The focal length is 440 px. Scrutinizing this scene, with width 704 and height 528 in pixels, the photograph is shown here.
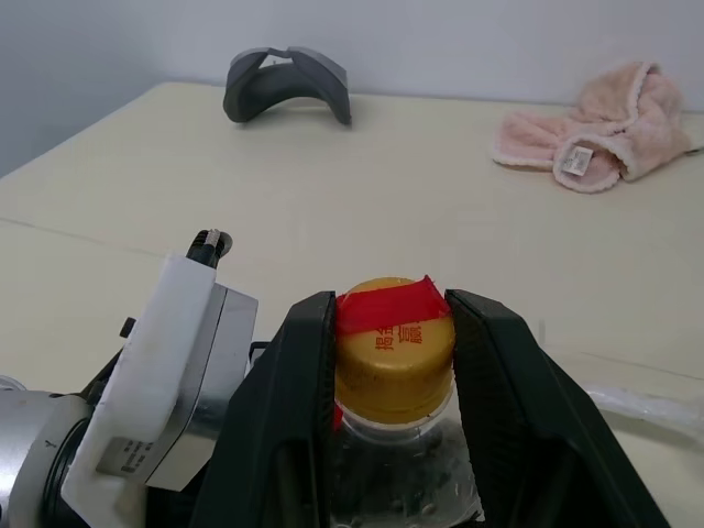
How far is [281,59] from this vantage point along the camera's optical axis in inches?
22.79

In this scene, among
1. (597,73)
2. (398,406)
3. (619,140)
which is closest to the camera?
(398,406)

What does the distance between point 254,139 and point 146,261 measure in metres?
0.240

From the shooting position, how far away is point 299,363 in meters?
0.067

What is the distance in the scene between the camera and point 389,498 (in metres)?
0.104

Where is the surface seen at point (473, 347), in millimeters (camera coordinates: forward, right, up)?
(79, 23, -15)

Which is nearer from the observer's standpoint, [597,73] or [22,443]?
[22,443]

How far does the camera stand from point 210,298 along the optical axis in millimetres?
112

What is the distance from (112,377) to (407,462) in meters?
0.070

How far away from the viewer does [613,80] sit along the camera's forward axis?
48.4 centimetres

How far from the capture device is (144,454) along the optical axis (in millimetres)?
96

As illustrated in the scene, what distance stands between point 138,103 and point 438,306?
773 millimetres

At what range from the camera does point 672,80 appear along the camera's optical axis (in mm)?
486

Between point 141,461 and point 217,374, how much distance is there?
25 mm

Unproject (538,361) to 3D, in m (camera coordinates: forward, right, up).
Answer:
(0.067, 0.030, -0.015)

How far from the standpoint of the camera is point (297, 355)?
6.9cm

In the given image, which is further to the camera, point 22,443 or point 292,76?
point 292,76

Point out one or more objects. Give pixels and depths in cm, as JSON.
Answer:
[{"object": "yellow-and-red cap", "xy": [393, 356], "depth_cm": 9.0}]
